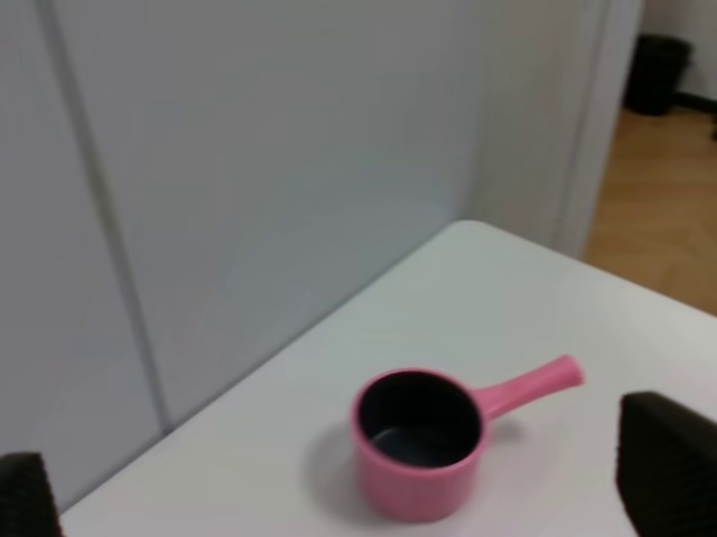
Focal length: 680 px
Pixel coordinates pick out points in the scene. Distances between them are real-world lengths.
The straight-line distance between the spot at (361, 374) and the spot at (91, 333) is 0.211 meters.
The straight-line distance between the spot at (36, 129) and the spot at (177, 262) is 0.144 meters.
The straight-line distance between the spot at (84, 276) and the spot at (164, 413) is 0.144 meters.
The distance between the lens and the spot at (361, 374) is 0.555 meters.
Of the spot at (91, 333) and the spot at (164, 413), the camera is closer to the spot at (91, 333).
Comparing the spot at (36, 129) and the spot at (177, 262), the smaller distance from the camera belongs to the spot at (36, 129).
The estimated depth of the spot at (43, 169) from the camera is 0.365 meters.
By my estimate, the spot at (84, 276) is 0.417 meters from the camera.
